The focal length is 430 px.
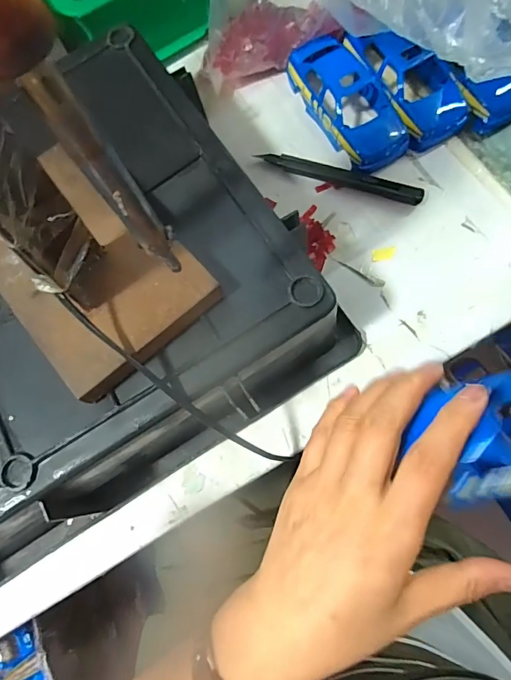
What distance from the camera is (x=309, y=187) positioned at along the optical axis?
1.212 ft

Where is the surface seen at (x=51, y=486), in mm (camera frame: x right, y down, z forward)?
(-114, 82, 238)

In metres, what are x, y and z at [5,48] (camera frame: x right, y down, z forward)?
(-0.056, -0.066, 0.096)

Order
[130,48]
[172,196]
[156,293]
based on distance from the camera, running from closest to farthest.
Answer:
[156,293], [172,196], [130,48]

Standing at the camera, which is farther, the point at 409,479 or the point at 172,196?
the point at 172,196

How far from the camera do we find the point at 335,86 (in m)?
0.348

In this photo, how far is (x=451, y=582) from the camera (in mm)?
194

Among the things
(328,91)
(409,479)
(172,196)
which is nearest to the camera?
(409,479)

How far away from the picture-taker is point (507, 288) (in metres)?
0.332

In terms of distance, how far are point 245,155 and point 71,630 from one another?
1.827 feet

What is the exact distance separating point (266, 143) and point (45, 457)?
310mm

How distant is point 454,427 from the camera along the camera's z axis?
0.189 m

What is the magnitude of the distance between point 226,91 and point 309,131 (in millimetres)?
92

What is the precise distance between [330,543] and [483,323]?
218 mm

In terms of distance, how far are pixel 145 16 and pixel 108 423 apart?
0.416m

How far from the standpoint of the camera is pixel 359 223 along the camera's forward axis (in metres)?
0.358

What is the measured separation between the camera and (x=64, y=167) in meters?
0.279

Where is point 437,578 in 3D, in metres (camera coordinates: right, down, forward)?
(0.083, 0.109, 0.197)

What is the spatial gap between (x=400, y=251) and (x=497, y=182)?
100 millimetres

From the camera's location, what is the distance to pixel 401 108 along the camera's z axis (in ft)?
1.173

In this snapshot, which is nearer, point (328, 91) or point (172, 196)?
point (172, 196)

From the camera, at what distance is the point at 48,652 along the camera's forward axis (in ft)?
1.593
